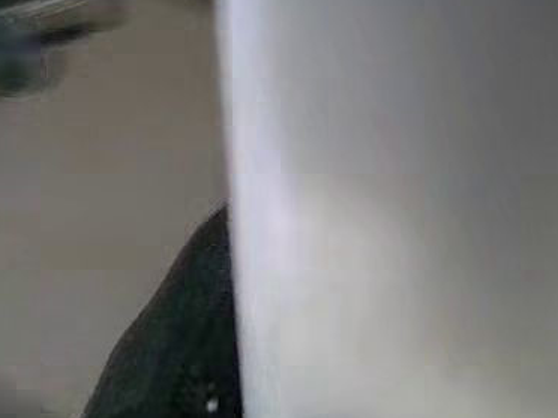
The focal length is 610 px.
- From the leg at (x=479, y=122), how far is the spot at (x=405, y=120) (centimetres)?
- 0.6 centimetres
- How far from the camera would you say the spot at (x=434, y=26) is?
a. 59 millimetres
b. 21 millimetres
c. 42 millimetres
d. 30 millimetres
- c.
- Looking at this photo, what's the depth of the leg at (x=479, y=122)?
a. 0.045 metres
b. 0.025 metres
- a.
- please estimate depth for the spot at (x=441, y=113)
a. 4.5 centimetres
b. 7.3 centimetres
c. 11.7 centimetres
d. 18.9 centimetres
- a.
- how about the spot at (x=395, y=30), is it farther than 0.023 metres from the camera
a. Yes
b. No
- a.
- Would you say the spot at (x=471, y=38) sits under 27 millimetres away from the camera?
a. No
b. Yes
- a.
